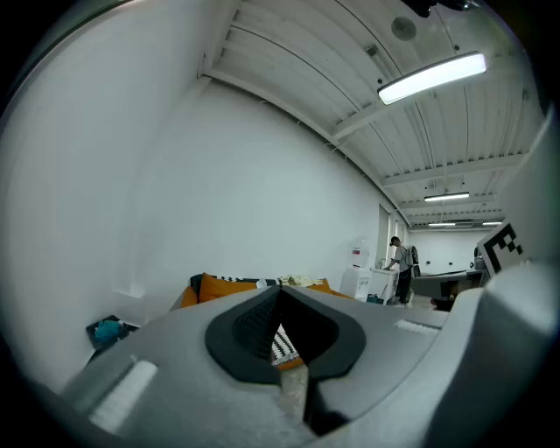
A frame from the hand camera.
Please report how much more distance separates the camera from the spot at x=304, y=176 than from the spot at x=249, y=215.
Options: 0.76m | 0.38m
0.38m
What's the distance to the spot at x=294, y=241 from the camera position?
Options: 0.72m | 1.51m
1.51m
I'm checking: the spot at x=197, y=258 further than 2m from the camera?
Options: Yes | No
No
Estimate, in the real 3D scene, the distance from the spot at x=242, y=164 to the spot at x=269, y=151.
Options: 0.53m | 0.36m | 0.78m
0.36m
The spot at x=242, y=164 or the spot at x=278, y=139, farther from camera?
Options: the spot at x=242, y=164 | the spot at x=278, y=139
the spot at x=278, y=139
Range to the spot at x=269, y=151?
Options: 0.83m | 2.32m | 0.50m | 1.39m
1.39m
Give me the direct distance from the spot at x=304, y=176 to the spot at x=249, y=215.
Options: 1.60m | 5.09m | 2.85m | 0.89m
0.89m
